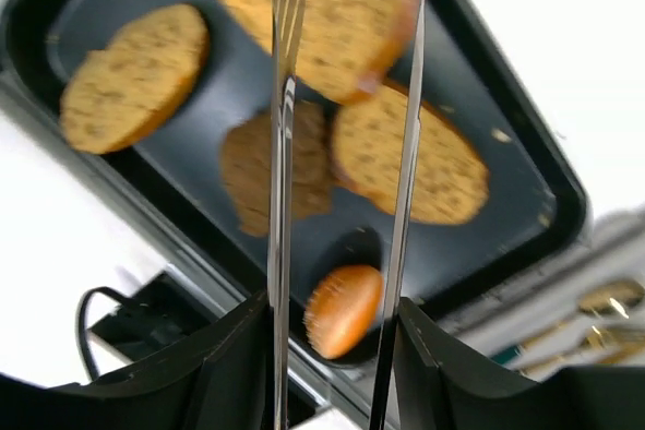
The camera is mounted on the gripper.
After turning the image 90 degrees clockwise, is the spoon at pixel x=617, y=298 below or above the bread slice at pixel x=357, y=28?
below
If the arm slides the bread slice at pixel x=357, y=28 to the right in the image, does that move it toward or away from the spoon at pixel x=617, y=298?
toward
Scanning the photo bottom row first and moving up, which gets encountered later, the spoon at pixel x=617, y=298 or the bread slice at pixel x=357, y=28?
the bread slice
